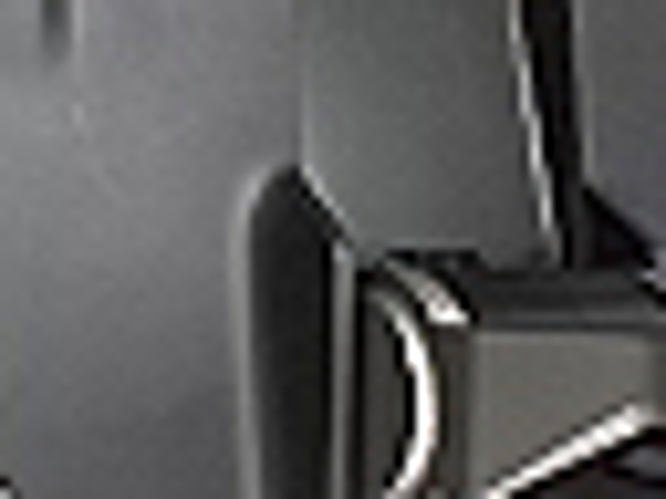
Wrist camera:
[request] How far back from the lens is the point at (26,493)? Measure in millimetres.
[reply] Approximately 411 millimetres.
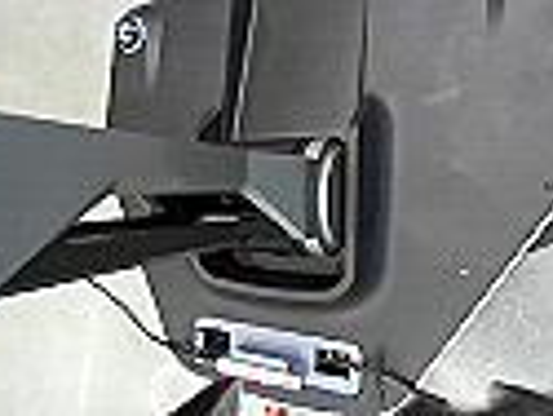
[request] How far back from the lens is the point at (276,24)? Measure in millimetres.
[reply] Approximately 552 millimetres.
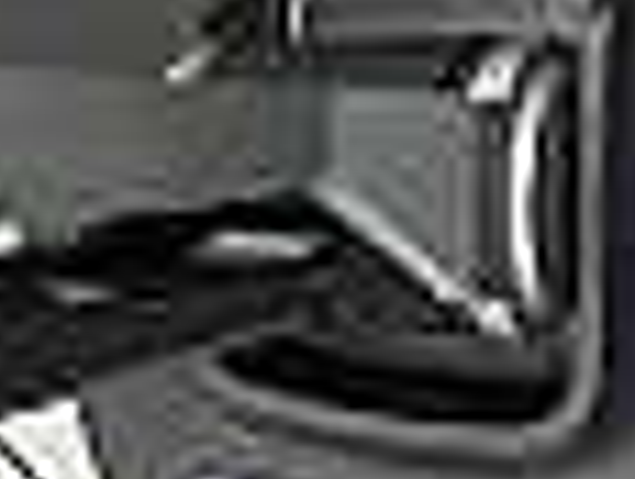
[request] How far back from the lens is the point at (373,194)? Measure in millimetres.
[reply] Approximately 317 millimetres.
